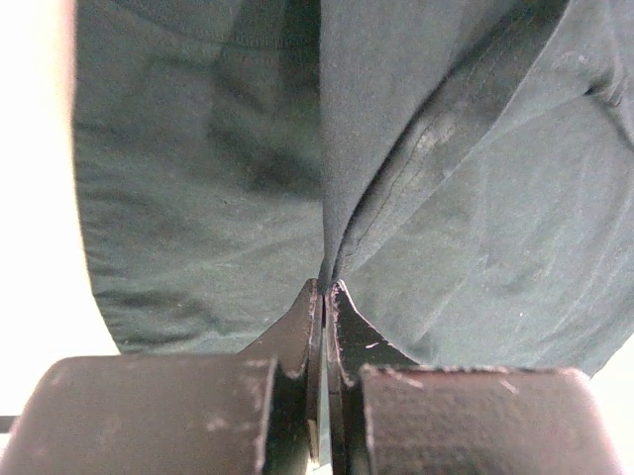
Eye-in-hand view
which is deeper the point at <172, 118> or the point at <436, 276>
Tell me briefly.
I'd go with the point at <436, 276>.
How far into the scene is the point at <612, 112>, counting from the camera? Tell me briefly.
0.259 m, roughly.
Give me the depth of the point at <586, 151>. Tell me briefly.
The depth is 0.276 m.
